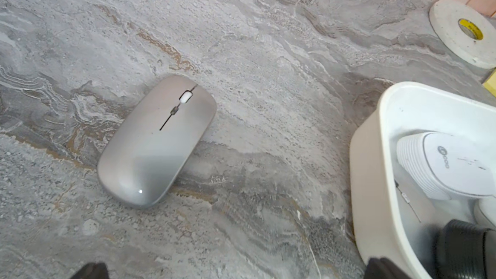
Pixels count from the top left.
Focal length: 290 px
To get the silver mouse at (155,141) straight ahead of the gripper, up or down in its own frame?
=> Down.
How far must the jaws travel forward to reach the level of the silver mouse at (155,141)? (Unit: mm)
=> 115 mm.
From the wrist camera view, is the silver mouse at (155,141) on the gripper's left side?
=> Yes.
